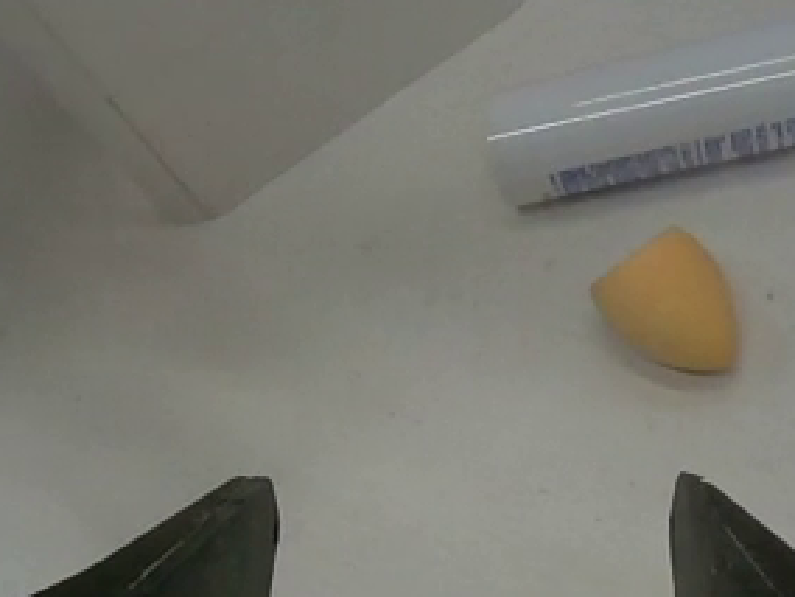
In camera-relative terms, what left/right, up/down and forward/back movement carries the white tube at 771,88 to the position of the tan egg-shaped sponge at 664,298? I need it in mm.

left by 40 mm, down by 74 mm, back by 25 mm

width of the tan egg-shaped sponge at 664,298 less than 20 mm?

no

